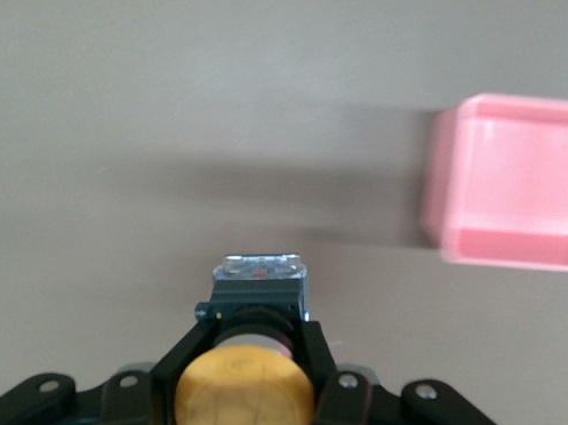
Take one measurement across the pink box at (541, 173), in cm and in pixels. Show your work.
Real span: about 11.3 cm
Opposite edges: (534, 267), (547, 99)
Span in pixels = sqrt((547 - 534)^2 + (267 - 99)^2) = 169 px
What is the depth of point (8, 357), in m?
0.364
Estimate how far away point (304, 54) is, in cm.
33.8
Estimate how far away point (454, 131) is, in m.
0.297
